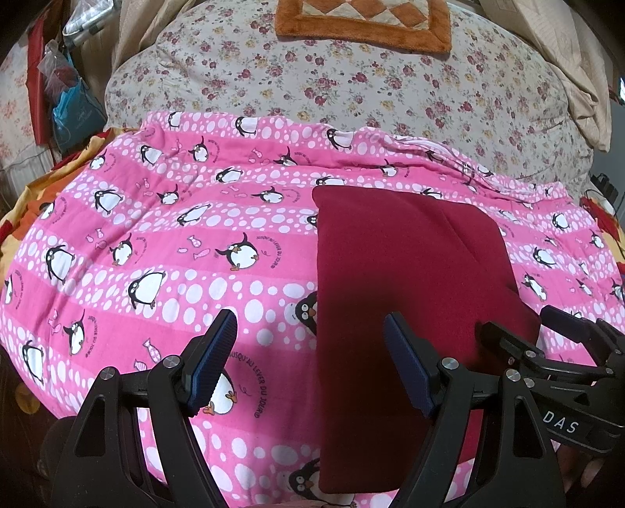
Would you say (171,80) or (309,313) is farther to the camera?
(171,80)

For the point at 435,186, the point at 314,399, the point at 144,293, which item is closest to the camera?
the point at 314,399

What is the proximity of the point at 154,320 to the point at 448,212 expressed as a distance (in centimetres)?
29.8

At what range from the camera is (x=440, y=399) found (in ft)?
0.190

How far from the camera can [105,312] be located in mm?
191

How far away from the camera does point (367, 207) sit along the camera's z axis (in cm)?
21.2

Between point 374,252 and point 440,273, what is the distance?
0.054 meters

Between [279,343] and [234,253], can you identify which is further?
[234,253]

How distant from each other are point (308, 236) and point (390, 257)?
0.123 meters

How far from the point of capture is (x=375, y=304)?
14.9 cm

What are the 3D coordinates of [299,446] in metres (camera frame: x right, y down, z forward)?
(-0.006, 0.133, 0.129)

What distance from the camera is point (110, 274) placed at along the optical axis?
234mm

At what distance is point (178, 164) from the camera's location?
401 millimetres

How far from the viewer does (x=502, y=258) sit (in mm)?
163

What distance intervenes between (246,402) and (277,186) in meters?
0.328

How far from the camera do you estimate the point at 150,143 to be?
38.3cm

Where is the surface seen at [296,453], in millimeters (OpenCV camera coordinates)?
(-9, 137, 126)

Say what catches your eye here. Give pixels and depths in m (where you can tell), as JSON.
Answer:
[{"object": "dark red garment", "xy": [402, 281], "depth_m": 0.158}, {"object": "pink penguin blanket", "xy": [164, 254], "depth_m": 0.251}, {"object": "floral quilt", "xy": [351, 90], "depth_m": 0.398}, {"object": "beige cloth", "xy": [577, 78]}, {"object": "orange patchwork mat", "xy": [363, 19]}]
